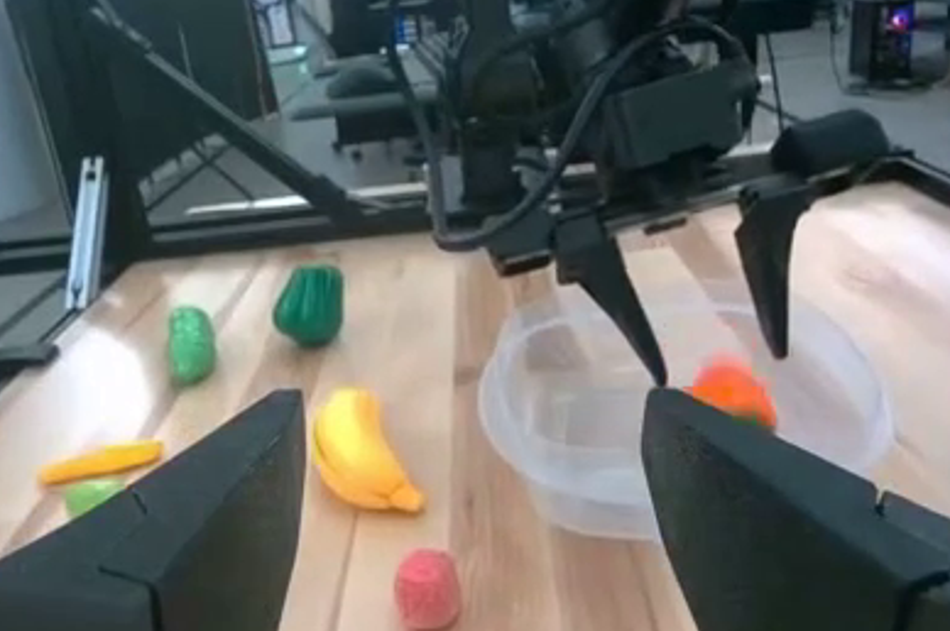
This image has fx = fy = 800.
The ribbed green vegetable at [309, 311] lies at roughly five hundred forty-one millimetres from the camera.
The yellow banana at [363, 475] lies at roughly three hundred seventy-three millimetres from the camera.
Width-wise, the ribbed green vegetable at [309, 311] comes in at forty-three millimetres.
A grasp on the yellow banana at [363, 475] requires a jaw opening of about thirty-five millimetres.
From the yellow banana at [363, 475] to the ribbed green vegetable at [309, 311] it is one hundred eighty-eight millimetres.
